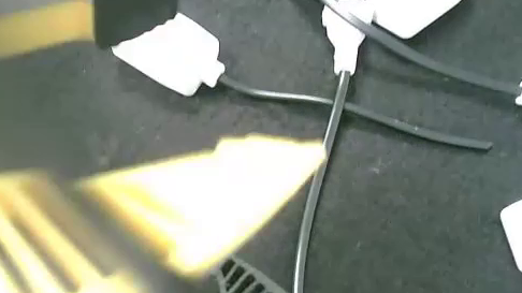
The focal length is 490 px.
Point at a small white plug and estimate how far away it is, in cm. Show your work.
Location: (177, 54)
Edge pixels: (155, 79), (192, 20)
Size in pixels = sqrt((192 - 155)^2 + (79 - 20)^2) = 70 px
Physical size: about 3.3 cm
Depth = focal length * physical size / size in pixels = 490 * 3.3 / 70 = 23.1 cm
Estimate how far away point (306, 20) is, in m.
0.25
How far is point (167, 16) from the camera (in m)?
0.09
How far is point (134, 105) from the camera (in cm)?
25.0
